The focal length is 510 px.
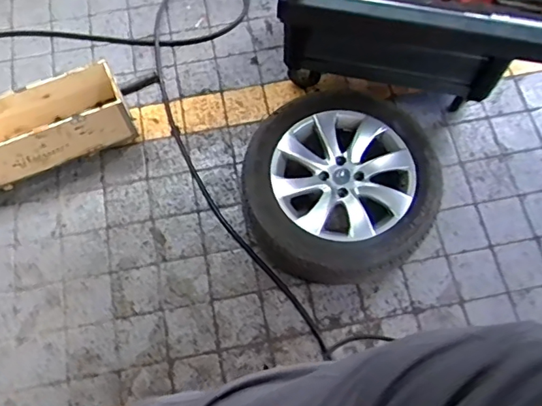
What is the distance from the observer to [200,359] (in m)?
1.550

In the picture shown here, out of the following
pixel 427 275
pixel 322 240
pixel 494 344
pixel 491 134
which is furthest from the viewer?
pixel 491 134

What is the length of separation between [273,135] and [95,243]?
688 millimetres

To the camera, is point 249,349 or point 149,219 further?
point 149,219

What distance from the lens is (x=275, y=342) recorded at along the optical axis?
5.105ft

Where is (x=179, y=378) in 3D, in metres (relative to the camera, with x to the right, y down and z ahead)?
(-0.272, 0.525, 1.532)

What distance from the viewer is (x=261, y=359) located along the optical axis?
1.553m

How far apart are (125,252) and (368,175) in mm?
820

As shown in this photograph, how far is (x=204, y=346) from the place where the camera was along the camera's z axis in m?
1.565

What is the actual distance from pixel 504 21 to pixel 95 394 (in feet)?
4.675

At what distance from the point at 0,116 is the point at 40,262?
0.488 meters

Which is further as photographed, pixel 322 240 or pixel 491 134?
pixel 491 134

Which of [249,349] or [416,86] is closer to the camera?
[249,349]

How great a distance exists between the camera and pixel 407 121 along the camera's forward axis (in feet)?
5.117

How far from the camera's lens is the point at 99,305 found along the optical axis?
1.618 metres

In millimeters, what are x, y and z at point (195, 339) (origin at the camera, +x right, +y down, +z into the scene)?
(-231, 417, 1575)

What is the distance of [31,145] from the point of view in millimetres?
1650

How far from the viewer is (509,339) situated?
8.96 inches

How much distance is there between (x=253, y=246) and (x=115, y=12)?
3.690ft

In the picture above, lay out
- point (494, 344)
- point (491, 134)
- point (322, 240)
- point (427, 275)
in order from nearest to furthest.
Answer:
point (494, 344)
point (322, 240)
point (427, 275)
point (491, 134)

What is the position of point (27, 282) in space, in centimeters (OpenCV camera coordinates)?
(-78.2, 25.4, 164.9)

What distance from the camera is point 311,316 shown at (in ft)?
5.182

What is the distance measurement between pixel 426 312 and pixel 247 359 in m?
0.572
